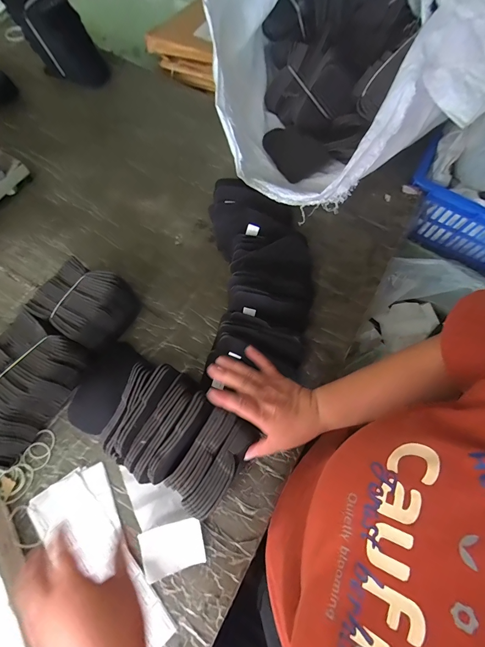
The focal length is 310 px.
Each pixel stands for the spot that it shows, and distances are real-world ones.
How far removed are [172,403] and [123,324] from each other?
19.0cm

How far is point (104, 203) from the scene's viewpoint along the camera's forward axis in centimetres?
67.1

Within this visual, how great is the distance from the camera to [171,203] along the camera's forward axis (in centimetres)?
67.1

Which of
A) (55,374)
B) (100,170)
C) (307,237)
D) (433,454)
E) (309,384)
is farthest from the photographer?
(100,170)

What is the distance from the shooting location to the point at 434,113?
0.525 meters

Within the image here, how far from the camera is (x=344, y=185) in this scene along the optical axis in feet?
1.858

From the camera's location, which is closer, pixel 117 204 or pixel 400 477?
pixel 400 477

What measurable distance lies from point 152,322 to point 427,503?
1.627 ft

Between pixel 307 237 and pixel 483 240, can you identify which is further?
pixel 483 240

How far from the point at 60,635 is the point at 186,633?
250 mm

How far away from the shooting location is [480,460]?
19.0 centimetres

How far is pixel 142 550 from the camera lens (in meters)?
0.442

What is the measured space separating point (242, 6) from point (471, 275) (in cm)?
72.5

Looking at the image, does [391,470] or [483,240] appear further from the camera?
[483,240]

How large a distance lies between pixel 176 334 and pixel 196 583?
378 millimetres

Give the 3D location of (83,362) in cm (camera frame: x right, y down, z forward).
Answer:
(-26.1, 6.4, 51.6)

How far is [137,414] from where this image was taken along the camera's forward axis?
1.442 feet

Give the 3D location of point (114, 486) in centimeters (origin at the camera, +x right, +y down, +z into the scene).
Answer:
(-19.9, 25.3, 48.9)

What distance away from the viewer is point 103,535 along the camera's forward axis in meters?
0.462

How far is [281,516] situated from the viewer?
0.427 meters

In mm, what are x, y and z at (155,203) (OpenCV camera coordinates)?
(-185, -255, 671)

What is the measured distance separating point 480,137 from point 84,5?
4.051 ft

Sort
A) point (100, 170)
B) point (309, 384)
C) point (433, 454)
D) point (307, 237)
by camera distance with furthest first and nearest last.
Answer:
1. point (100, 170)
2. point (307, 237)
3. point (309, 384)
4. point (433, 454)
